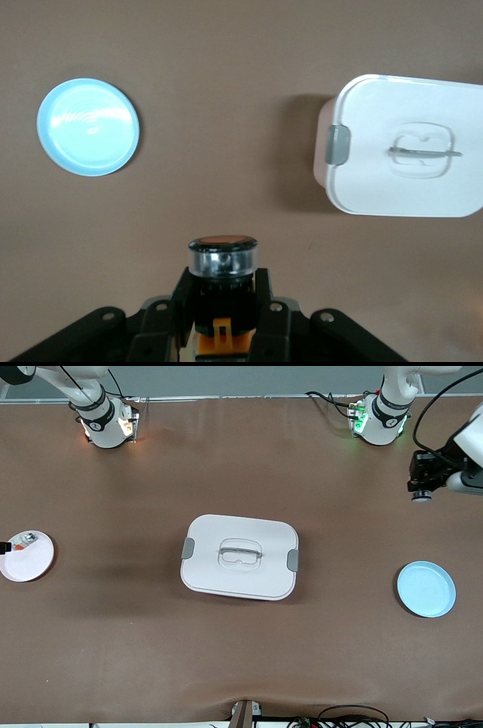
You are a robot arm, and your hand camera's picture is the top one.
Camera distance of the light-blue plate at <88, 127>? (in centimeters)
57.1 cm
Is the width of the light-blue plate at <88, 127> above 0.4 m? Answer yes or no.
no
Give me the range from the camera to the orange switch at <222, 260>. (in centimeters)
13.8 cm
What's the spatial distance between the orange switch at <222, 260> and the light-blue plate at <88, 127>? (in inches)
21.4 in
